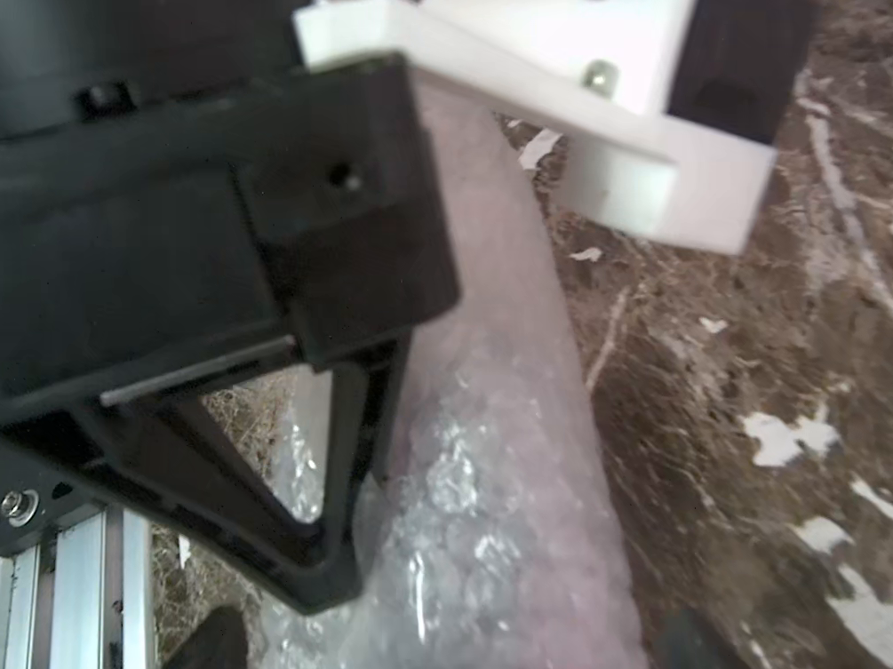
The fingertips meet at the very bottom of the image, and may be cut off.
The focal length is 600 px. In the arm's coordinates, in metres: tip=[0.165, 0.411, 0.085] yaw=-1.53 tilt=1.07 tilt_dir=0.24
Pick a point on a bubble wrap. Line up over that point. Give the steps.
Bubble wrap: pixel (486, 574)
Spot straight below the gripper: (481, 648)
Offset right in the picture ≈ 0.002 m
Offset up in the picture ≈ 0.012 m
Picture right, in the arm's axes = (cos(yaw), sin(yaw)) = (cos(-1.53), sin(-1.53)) = (0.041, -0.999)
Picture up, in the arm's axes = (-sin(yaw), cos(yaw)) = (0.999, 0.041)
Move = offset right × picture right + offset up × picture up = 0.002 × (0.041, -0.999) + 0.012 × (0.999, 0.041) = (0.012, -0.002) m
Goal = tip + move = (0.165, 0.411) + (0.012, -0.002) = (0.177, 0.409) m
Length of the move = √(0.012² + (-0.002)²) = 0.012 m
Lined up to begin with (within 0.02 m)? 0.012 < 0.02, so yes
